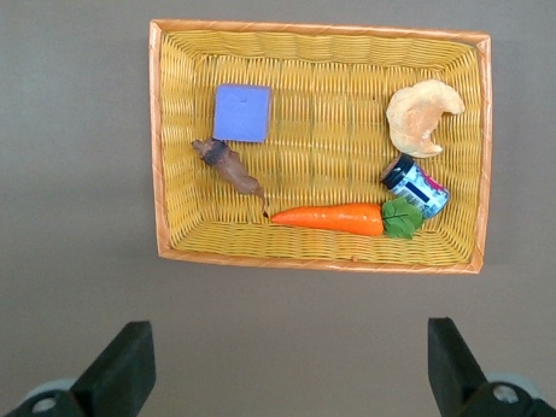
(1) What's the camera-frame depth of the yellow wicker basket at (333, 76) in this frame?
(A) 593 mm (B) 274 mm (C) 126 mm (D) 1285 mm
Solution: A
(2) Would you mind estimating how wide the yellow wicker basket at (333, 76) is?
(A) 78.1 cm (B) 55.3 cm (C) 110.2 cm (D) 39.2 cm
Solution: D
